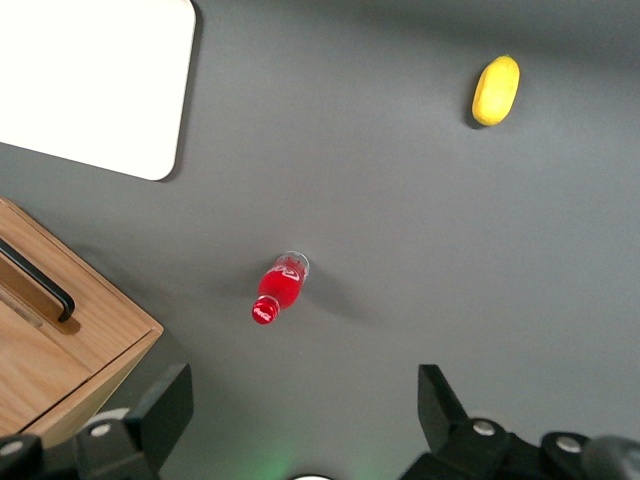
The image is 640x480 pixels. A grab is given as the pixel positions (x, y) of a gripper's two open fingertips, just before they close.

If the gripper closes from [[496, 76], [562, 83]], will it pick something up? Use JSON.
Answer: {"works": false, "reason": "finger_hits_object"}

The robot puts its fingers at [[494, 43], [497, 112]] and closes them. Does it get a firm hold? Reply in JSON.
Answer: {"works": false, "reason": "finger_hits_object"}

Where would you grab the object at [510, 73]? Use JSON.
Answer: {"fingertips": [[465, 88], [520, 95]]}

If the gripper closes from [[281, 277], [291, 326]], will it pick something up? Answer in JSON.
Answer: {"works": false, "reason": "slips"}

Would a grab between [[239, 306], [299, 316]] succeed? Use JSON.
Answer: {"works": true}

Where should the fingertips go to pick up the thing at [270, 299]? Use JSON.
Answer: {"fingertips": [[250, 293], [288, 313]]}

